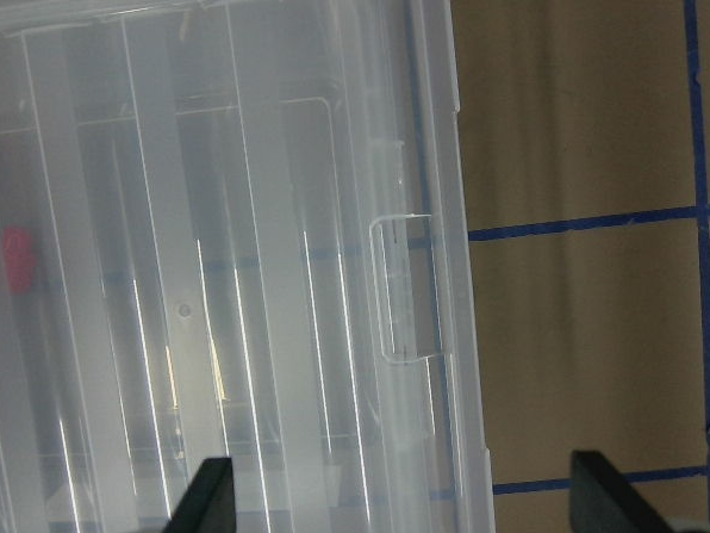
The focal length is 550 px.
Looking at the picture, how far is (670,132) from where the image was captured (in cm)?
48.1

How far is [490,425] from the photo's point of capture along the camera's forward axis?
521 millimetres

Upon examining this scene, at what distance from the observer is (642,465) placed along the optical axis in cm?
51.8

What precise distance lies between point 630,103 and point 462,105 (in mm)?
145

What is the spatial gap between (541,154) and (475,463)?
28.7 centimetres

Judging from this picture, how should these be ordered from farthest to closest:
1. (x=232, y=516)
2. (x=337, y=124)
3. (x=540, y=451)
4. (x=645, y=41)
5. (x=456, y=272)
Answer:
1. (x=540, y=451)
2. (x=645, y=41)
3. (x=337, y=124)
4. (x=456, y=272)
5. (x=232, y=516)

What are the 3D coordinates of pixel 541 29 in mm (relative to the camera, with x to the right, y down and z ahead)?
(160, -204, 476)

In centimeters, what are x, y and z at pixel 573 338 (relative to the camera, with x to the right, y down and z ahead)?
(20.0, 6.6, 50.7)

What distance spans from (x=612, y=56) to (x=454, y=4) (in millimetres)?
144

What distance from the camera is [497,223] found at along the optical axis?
19.63 inches

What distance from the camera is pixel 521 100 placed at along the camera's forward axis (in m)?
0.484

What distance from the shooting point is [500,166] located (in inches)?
19.38

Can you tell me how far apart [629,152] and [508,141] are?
0.106m

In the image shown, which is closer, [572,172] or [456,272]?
[456,272]

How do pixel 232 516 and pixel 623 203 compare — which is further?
pixel 623 203

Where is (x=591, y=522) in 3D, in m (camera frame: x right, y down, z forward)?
(0.057, 0.061, 0.132)

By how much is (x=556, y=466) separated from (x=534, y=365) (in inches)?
4.01

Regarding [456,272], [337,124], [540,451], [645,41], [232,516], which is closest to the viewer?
[232,516]

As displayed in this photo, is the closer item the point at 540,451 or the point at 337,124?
the point at 337,124

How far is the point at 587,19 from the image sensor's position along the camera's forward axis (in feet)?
1.551

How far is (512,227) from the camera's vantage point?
498mm

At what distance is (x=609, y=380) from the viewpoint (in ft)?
1.674

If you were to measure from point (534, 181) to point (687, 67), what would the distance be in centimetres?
16.0
